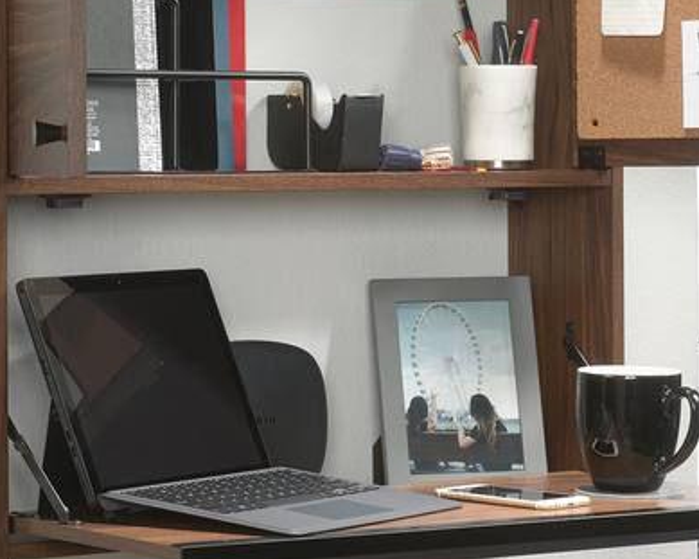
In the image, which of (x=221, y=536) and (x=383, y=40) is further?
(x=383, y=40)

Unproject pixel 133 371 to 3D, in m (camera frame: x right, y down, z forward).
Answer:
(-0.24, 0.10, 2.37)

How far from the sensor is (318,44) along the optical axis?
258 cm

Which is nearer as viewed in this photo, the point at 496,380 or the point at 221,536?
the point at 221,536

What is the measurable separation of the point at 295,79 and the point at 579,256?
47 cm

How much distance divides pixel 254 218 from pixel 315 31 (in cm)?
24

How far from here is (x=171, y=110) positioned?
2.38 m

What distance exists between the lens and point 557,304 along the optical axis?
2.65 metres

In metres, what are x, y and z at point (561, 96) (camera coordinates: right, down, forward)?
(0.26, -0.23, 2.59)

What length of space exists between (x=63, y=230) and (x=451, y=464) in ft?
1.83

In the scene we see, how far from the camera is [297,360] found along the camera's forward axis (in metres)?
2.55

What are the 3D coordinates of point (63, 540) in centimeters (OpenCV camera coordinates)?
(-31, 28, 226)

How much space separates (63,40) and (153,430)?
0.48 m

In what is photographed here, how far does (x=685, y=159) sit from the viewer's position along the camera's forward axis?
255cm

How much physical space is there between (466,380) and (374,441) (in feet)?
0.45

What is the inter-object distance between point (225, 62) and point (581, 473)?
679mm

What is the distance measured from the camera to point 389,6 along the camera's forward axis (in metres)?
2.62

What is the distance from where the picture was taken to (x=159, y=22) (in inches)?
94.6

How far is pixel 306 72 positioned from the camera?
8.38 ft

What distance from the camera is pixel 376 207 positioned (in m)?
2.63
